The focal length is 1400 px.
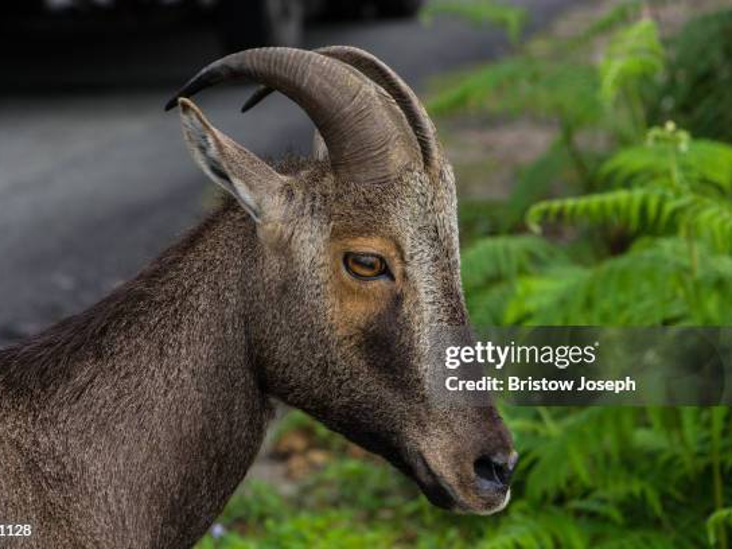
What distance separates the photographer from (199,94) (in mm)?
13113

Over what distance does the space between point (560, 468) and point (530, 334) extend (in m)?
0.54

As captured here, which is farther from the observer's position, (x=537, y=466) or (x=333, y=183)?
(x=537, y=466)

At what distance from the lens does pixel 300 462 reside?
6.84m

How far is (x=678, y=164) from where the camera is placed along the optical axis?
19.8 feet

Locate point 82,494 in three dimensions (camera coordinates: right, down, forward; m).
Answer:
(-0.78, 0.60, 3.83)

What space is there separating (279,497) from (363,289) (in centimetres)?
274

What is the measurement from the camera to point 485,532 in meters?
5.96

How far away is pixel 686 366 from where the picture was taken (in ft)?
17.3

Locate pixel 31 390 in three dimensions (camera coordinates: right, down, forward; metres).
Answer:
(-0.93, 0.32, 3.90)

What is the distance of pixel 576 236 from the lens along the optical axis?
8.97 metres

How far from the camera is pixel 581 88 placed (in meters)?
8.20

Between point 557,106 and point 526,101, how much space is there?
18 centimetres

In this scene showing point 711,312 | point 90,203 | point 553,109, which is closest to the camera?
point 711,312

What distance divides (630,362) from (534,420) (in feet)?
2.90

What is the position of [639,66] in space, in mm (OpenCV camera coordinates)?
(1312, -996, 6729)

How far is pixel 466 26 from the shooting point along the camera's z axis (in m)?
17.4

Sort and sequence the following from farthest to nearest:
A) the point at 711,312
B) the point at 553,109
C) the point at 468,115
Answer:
1. the point at 468,115
2. the point at 553,109
3. the point at 711,312

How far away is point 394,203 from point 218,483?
94 cm

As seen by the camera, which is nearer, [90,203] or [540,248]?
[540,248]

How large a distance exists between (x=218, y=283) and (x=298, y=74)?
636 mm

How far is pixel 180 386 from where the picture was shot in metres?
3.95
